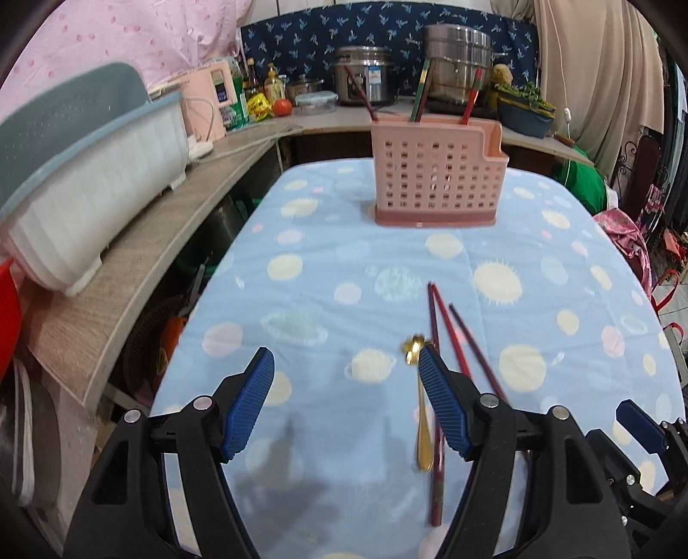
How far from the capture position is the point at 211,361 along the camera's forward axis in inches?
9.19

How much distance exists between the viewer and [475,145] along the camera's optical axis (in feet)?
0.855

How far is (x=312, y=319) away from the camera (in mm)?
261

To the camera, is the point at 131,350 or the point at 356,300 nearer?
the point at 356,300

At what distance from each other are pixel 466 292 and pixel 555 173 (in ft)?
3.230

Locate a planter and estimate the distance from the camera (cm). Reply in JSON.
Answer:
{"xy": [523, 110], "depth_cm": 58.9}

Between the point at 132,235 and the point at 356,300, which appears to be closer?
the point at 356,300

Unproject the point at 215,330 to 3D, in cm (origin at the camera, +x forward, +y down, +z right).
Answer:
(25.9, 5.6, -14.0)

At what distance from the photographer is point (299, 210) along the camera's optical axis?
40.9 cm

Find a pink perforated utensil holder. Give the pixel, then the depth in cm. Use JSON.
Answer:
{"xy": [434, 174], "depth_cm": 29.6}

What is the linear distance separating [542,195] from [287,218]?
49.4 cm

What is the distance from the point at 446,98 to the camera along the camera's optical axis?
28.95 inches

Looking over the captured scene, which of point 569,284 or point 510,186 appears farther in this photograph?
point 510,186

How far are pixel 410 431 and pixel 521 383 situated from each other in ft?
0.367

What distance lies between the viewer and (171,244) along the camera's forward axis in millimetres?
272

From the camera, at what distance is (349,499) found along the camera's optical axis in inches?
5.60

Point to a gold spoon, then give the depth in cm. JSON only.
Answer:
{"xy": [419, 404], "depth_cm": 19.2}

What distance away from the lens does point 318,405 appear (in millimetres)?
200

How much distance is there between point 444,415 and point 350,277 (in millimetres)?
225

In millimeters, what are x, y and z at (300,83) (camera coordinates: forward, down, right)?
(920, -860, -194)
